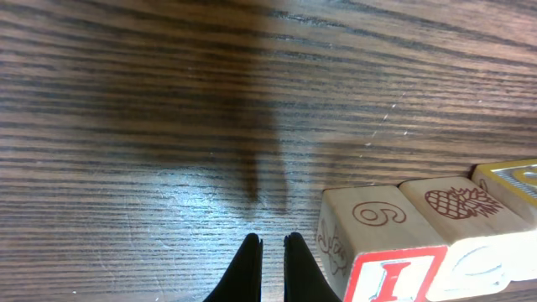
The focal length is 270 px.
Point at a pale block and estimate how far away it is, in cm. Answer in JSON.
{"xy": [381, 247], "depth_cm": 7.9}
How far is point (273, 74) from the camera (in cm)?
7.9
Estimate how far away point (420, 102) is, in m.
0.090
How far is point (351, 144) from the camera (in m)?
0.094
